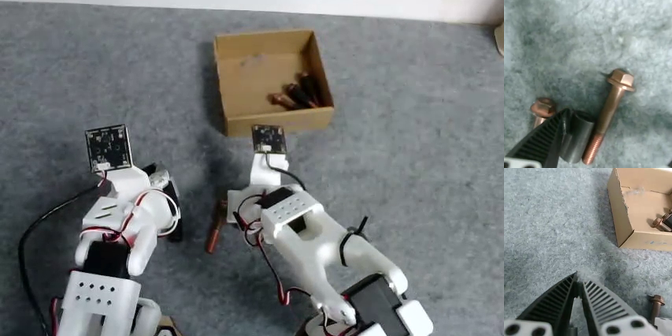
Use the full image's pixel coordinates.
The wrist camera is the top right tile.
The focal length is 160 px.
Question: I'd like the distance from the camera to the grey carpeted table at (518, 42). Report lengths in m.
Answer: The grey carpeted table at (518, 42) sits about 0.119 metres away.

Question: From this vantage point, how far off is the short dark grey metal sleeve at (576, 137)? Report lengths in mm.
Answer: Looks like 105 millimetres.

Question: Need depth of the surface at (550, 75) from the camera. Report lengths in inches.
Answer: About 4.6 inches.

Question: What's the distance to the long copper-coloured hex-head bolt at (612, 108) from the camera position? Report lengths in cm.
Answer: I'd say 10.9 centimetres.

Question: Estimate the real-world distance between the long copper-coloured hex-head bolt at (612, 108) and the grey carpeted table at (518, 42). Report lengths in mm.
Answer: Roughly 86 millimetres.

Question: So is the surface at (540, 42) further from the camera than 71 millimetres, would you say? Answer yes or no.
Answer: Yes

